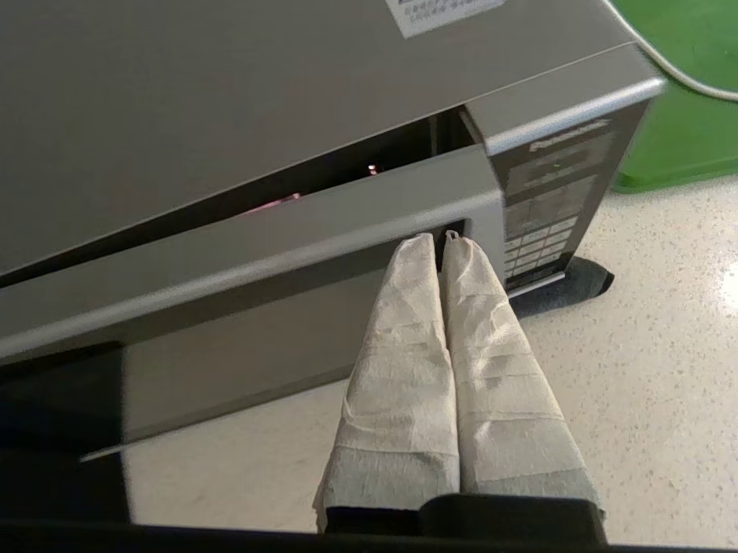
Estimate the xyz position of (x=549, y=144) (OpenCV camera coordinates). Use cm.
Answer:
(9.9, -7.2, 27.2)

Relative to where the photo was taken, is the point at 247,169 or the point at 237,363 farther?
the point at 237,363

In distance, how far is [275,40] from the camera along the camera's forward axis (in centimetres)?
31.8

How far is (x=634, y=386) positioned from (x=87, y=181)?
46.9 centimetres

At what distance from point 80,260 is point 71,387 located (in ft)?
0.32

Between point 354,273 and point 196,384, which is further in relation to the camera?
point 196,384

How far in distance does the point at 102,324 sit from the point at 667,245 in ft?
1.68

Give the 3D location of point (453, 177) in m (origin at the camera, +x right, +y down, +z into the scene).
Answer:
(0.043, -0.050, 0.255)

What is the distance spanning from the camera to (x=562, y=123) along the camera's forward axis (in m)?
0.26

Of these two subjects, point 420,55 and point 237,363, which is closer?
point 420,55

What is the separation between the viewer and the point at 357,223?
25.7 centimetres

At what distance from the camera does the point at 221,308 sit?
0.29 m

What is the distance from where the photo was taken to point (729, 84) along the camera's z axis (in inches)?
21.89

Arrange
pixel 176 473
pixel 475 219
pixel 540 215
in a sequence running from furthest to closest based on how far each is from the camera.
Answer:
pixel 176 473 → pixel 540 215 → pixel 475 219

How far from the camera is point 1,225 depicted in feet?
0.98

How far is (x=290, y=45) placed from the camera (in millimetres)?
313

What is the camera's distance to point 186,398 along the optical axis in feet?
1.40

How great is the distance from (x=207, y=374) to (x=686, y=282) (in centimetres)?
45.6

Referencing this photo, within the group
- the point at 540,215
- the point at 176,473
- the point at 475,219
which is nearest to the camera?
the point at 475,219

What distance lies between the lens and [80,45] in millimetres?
354

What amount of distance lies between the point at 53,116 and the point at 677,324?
1.778ft

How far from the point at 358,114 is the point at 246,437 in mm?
354

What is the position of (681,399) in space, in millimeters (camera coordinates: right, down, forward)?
(286, 113, 449)
